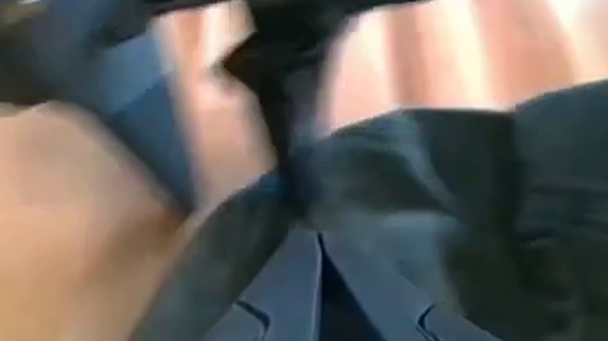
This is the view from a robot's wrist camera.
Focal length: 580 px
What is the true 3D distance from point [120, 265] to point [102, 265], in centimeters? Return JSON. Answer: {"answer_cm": 0.7}
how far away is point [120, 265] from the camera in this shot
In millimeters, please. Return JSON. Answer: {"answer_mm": 211}
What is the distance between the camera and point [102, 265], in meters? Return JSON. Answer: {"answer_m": 0.210}
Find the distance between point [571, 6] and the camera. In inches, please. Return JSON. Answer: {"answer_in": 11.5}
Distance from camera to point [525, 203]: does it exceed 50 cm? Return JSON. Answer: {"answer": false}
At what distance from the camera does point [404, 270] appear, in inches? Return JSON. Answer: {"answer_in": 8.3}
